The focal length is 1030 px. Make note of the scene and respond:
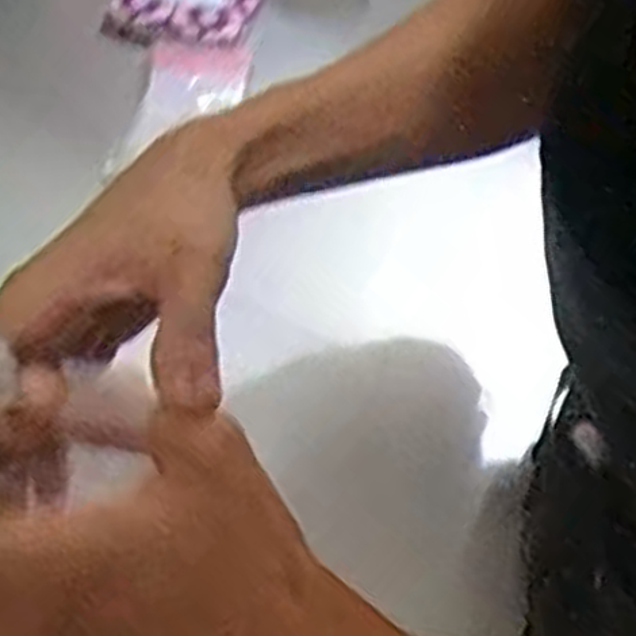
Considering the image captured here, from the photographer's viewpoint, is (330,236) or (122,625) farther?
(330,236)

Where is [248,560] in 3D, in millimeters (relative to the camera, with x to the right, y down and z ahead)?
(-21, 73, 318)

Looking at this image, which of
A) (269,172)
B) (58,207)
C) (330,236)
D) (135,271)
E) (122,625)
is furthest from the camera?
(58,207)

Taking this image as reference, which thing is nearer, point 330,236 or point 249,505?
point 249,505

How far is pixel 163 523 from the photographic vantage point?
0.313m

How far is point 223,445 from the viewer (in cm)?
31.7

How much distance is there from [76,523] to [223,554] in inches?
1.74

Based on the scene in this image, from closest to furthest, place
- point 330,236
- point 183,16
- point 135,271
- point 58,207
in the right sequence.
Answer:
point 135,271 → point 330,236 → point 183,16 → point 58,207

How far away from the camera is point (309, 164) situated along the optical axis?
0.432 m

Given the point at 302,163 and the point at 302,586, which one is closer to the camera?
the point at 302,586

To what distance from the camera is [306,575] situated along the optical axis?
32.3 cm

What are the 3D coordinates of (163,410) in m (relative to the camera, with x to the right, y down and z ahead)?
(-0.047, 0.028, 0.321)

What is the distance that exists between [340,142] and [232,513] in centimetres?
18.2

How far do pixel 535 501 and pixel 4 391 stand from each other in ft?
1.043

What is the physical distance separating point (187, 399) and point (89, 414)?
36 millimetres

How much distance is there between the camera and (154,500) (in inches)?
12.40

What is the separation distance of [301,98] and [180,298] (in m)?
0.122

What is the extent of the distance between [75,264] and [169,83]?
0.460m

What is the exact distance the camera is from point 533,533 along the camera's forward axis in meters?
0.559

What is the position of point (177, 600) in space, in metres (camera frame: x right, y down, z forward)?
(-0.041, 0.083, 0.311)

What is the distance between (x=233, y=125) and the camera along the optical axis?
40.1 cm

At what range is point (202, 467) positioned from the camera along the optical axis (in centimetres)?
31.7
